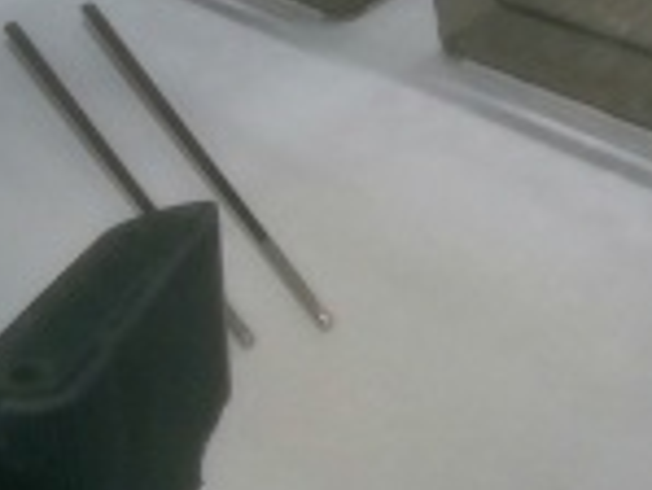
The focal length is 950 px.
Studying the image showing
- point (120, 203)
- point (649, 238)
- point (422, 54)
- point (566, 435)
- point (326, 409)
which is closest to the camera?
point (566, 435)

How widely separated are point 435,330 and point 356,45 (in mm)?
158

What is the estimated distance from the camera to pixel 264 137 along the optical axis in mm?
342

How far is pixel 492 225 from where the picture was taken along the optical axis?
28.5cm

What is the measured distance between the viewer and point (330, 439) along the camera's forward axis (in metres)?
0.240

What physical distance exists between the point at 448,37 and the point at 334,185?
0.274 ft

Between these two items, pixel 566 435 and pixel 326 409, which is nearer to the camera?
pixel 566 435

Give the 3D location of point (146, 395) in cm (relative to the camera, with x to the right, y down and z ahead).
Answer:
(-1.5, 1.3, 8.6)

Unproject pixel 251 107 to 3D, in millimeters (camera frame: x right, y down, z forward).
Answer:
(-27, -51, 358)

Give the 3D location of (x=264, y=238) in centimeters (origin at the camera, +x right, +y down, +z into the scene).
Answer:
(-1.8, -0.2, 29.8)

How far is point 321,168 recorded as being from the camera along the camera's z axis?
32.3 centimetres

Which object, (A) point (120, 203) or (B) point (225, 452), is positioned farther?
(A) point (120, 203)

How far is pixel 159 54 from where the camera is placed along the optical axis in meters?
0.400

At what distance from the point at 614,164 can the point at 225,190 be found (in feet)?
0.419

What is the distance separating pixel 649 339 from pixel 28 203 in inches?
8.38

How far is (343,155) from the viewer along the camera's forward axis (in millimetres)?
326

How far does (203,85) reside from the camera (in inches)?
14.83

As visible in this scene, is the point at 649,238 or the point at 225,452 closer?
the point at 225,452

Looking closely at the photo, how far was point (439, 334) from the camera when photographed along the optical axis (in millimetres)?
258

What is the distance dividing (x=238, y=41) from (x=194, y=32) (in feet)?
0.078

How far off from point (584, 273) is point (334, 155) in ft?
0.334

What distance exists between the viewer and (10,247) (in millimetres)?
323

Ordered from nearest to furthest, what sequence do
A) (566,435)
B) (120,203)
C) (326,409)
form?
1. (566,435)
2. (326,409)
3. (120,203)
